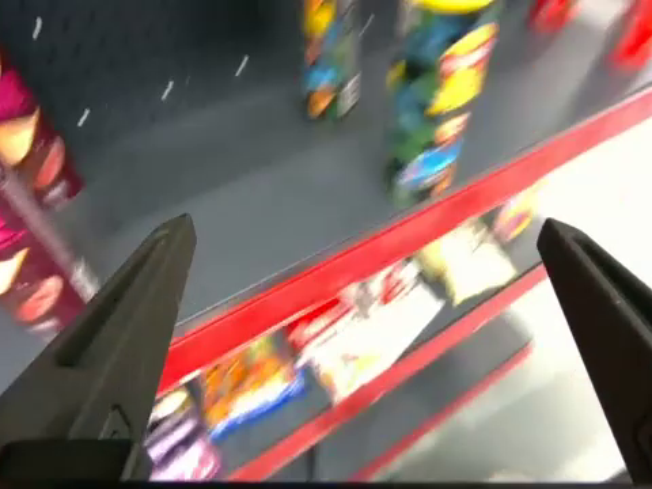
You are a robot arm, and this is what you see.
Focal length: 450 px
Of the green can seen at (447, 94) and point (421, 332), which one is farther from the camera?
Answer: point (421, 332)
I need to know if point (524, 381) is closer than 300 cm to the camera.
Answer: Yes
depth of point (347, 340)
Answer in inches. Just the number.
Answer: 31.4
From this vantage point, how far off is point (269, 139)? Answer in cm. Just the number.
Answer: 56.1
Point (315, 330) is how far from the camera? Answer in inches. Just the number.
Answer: 31.5
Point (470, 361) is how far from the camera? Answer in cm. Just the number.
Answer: 127.7
